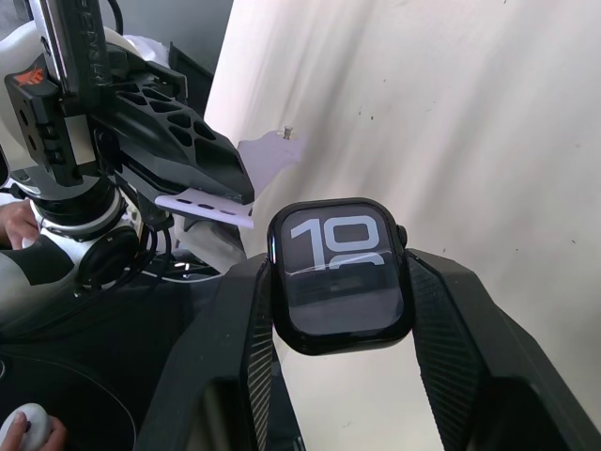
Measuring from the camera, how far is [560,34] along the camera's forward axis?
4.74 inches

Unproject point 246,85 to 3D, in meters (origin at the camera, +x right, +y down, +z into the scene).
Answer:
(-0.072, -0.177, 0.469)

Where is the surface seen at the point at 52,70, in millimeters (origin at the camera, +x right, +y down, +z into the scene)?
(-84, -52, 121)

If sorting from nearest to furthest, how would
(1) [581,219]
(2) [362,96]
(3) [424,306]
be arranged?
1. (3) [424,306]
2. (1) [581,219]
3. (2) [362,96]

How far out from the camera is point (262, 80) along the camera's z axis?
413mm

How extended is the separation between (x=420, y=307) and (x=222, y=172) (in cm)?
6.8

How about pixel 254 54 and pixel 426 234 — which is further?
pixel 254 54

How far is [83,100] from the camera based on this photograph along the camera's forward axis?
12.3cm

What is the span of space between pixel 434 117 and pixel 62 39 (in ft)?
0.476

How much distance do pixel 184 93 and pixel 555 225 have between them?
15.3cm

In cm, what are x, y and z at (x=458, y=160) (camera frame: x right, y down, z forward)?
(6.4, -2.7, 15.1)

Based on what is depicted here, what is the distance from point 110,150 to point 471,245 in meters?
0.137

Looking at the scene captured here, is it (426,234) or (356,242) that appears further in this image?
(426,234)

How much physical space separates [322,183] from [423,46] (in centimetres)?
10.6

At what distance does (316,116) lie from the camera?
27.7cm

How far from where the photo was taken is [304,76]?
31.0cm

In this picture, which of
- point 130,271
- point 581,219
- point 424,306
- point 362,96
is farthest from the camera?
point 130,271

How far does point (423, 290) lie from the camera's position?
0.084 m

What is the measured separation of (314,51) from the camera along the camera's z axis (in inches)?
11.76

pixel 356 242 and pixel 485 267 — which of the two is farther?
pixel 485 267

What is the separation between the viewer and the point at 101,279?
33.6 centimetres

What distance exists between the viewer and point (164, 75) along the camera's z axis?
0.151 m

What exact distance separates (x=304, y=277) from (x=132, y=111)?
0.260 ft
